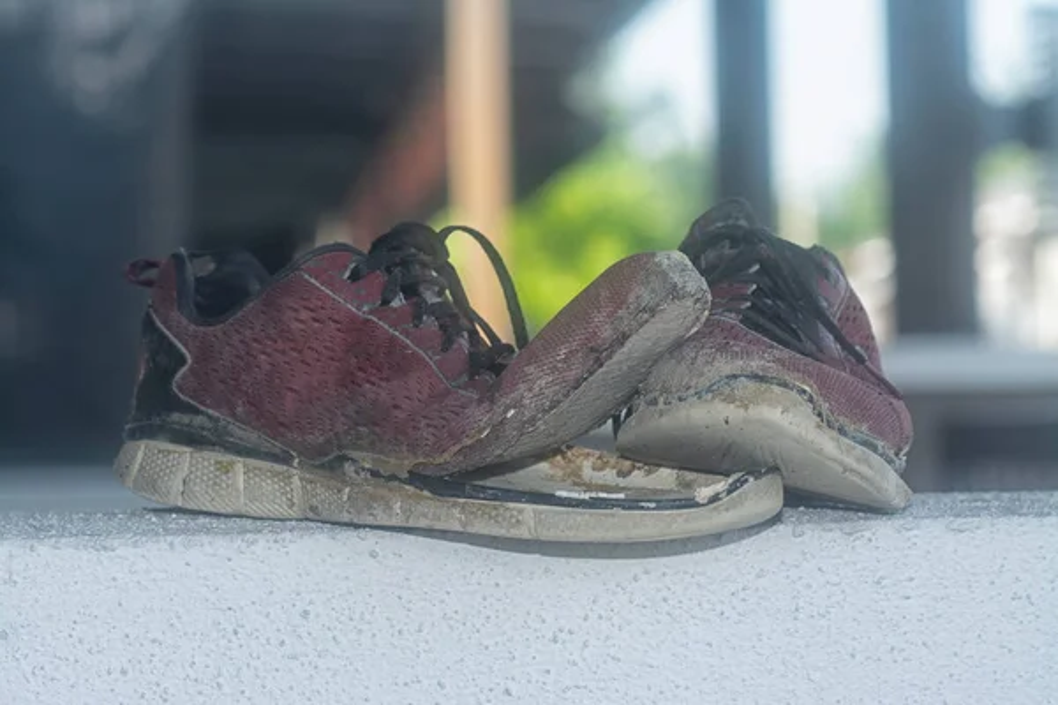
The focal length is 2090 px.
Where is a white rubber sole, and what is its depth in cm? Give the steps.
Location: (459, 515)
Edge pixels: (120, 478), (776, 510)
Apparent size = sqrt((776 - 120)^2 + (510 - 478)^2) = 657 px
Actual size: about 28.0 cm
Distance = focal length * actual size / apparent size = 2090 * 28.0 / 657 = 89.1 cm
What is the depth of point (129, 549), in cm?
85.8
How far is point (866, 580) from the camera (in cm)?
88.1
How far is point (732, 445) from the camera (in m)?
0.867
